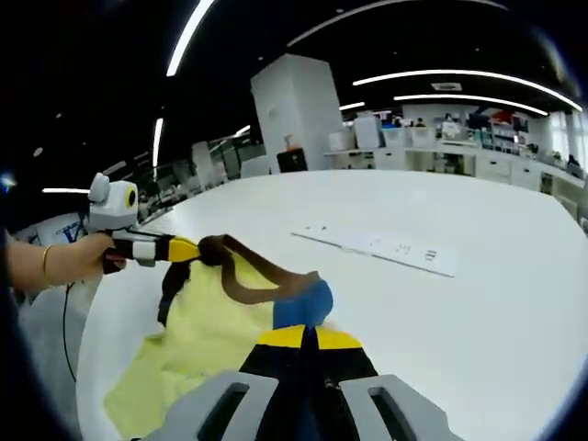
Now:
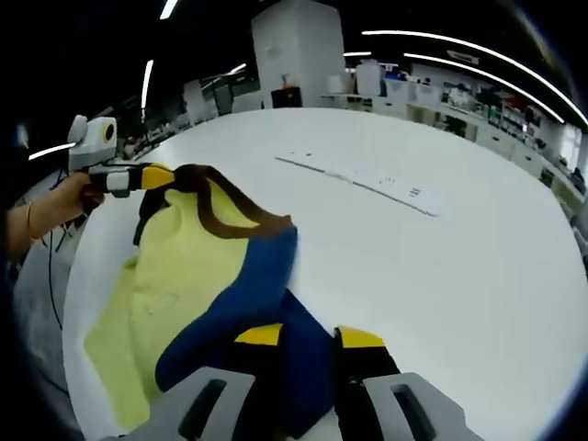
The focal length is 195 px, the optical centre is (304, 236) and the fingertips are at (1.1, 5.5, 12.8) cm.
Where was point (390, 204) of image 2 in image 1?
[408, 272]
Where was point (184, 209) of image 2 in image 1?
[209, 282]
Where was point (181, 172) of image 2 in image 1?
[204, 244]
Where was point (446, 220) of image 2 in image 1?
[463, 278]
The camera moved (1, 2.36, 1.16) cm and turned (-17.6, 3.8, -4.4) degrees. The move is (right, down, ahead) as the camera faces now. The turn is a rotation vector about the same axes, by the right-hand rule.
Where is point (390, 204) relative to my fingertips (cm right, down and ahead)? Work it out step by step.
Same point in image 1: (408, 272)
Lens distortion: too large to triangulate
Depth by eye ≈ 20.8 cm
Right of the camera ≈ 9.8 cm
Down from the camera ≈ -3.8 cm
Offset = (right, down, depth) − fingertips = (9.8, -3.8, 20.8) − (1.1, 5.5, 12.8) = (8.7, -9.3, 8.0) cm
Is that point where the fingertips would close? no
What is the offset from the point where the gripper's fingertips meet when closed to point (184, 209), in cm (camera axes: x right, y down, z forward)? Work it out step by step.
Same point in image 1: (209, 282)
Lens distortion: too large to triangulate
Depth by eye ≈ 19.8 cm
Right of the camera ≈ -14.3 cm
Down from the camera ≈ -3.2 cm
Offset = (right, down, depth) − fingertips = (-14.3, -3.2, 19.8) − (1.1, 5.5, 12.8) = (-15.4, -8.7, 7.0) cm
Is that point where the fingertips would close? no
